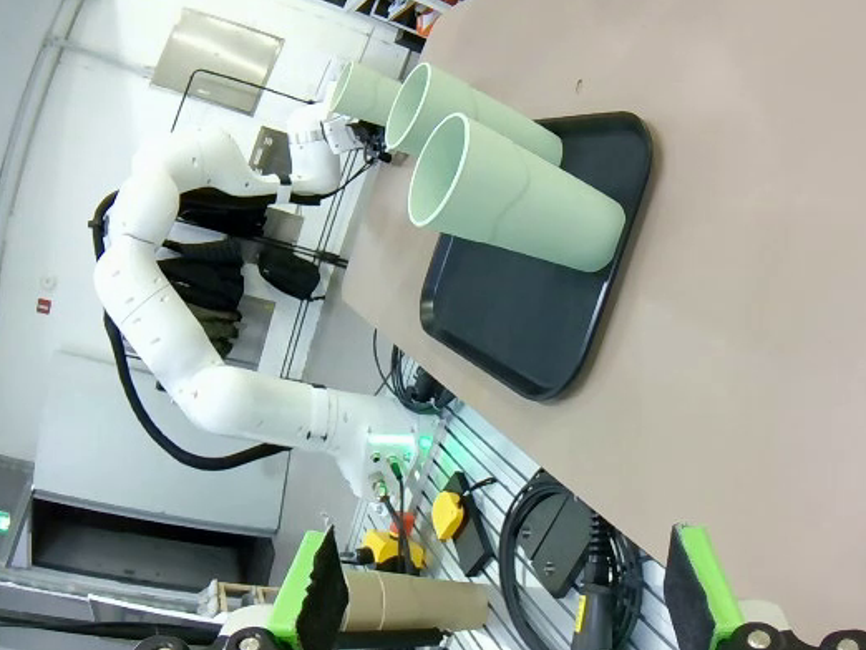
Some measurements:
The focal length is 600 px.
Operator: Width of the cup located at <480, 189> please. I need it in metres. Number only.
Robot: 0.073
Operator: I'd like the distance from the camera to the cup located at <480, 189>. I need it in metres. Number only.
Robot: 0.390
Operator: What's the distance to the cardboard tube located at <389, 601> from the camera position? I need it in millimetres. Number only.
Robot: 690
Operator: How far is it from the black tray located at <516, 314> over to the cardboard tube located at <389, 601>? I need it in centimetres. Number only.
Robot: 38.1
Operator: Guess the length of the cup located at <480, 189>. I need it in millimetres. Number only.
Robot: 169
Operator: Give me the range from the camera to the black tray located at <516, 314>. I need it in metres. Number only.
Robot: 0.582
